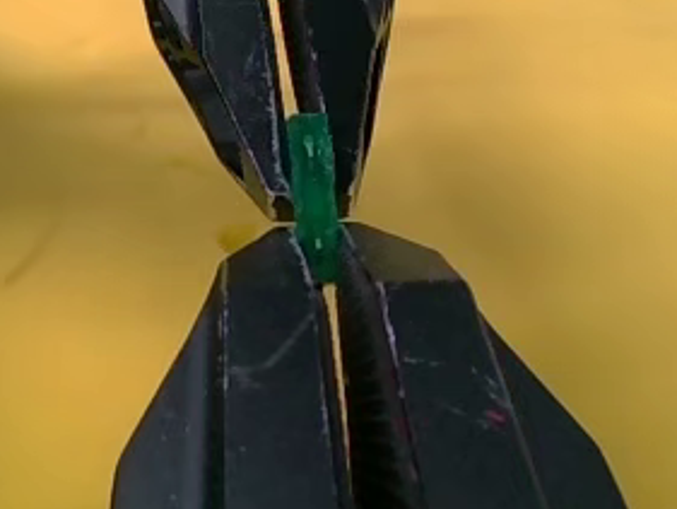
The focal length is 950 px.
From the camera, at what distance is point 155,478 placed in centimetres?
6.7

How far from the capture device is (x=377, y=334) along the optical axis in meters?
0.08

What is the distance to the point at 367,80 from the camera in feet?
0.41

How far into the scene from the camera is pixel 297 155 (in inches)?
3.86

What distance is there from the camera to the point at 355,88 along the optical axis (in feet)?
0.40

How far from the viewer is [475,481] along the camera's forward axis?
0.216ft

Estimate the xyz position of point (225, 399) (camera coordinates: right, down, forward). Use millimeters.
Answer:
(-8, 10, 69)

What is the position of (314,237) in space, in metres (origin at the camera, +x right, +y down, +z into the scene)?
(-0.003, -0.002, 0.095)

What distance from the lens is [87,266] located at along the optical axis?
0.860ft

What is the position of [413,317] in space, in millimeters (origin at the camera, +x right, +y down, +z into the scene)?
(6, 5, 75)

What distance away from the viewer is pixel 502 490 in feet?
0.22

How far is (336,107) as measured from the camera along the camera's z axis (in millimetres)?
121
